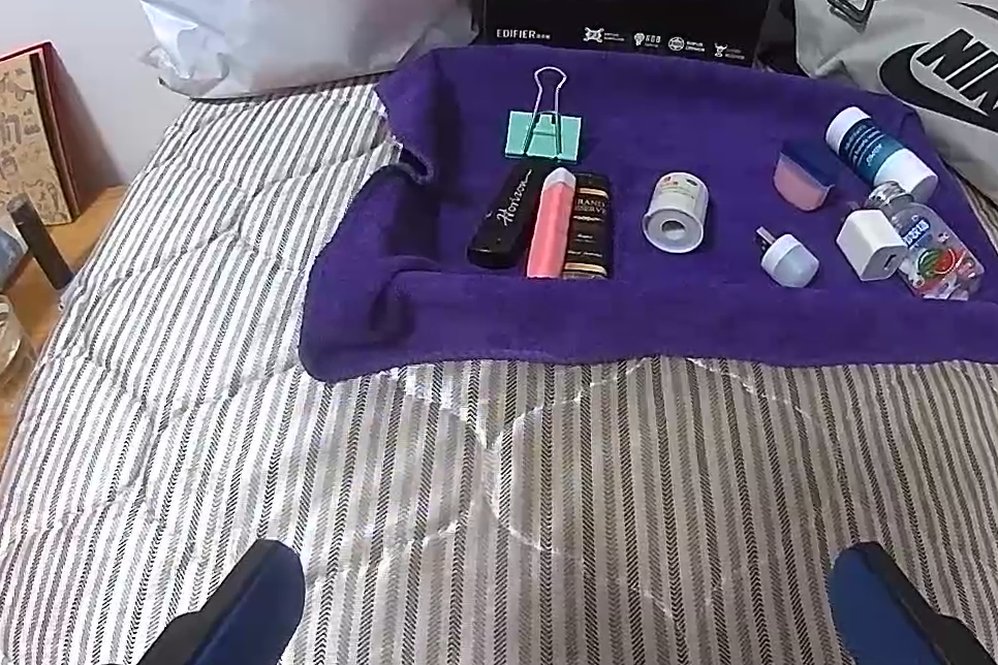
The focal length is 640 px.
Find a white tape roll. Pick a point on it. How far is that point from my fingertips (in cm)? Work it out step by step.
Where the fingertips would meet: at (566, 529), depth ≈ 13.1 cm
White tape roll: at (677, 212), depth ≈ 29.6 cm
Ahead = object depth − fingertip depth = 29.6 − 13.1 = 16.5 cm
Right of the fingertips ≈ 5.3 cm
Down from the fingertips ≈ -10.8 cm
Total distance = √(ahead² + right² + down²) = √(16.5² + 5.3² + (-10.8)²) = 20.4 cm
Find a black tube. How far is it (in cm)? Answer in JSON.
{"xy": [503, 219], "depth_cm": 30.3}
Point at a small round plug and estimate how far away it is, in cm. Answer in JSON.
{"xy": [787, 260], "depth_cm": 29.4}
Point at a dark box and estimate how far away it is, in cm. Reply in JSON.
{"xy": [589, 224], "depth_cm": 30.7}
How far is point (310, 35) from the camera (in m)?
0.344
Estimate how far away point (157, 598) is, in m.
0.198
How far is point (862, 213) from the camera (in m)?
0.312
